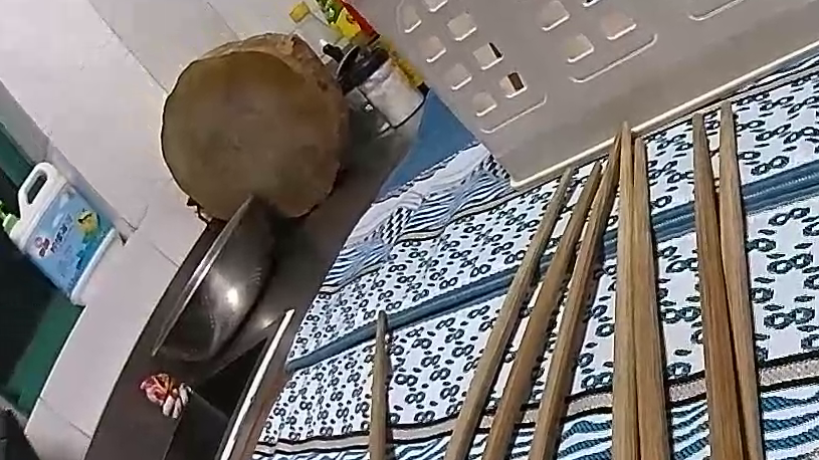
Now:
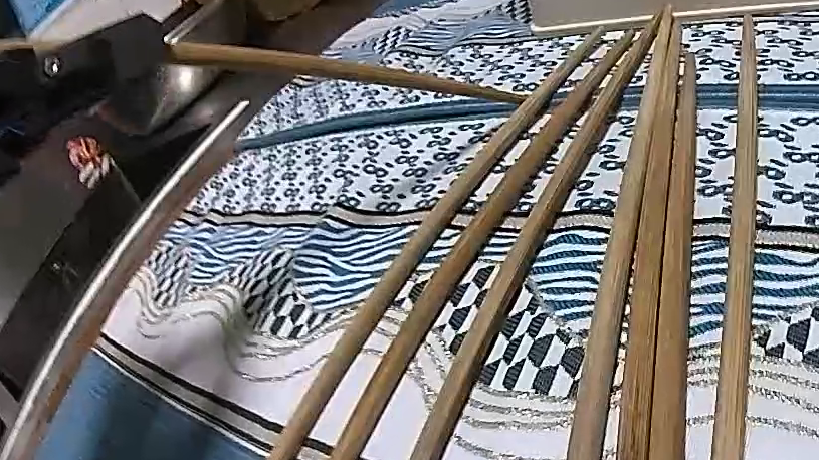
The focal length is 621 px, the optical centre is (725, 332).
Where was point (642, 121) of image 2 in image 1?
[621, 270]
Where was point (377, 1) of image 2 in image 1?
[378, 182]
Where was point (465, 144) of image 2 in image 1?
[477, 333]
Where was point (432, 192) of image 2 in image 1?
[457, 395]
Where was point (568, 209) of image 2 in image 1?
[576, 391]
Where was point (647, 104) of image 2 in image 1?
[623, 250]
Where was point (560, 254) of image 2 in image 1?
[576, 446]
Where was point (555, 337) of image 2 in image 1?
out of view
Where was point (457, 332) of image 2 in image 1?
out of view
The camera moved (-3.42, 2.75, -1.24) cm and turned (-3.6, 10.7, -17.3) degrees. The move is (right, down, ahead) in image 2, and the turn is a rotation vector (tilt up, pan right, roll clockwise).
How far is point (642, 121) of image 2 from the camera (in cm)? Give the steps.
In image 1: (621, 270)
Lens distortion: too large to triangulate
Depth by eye ≈ 21.3 cm
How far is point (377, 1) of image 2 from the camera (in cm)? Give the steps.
In image 1: (378, 182)
Lens distortion: too large to triangulate
Depth by eye ≈ 52.3 cm
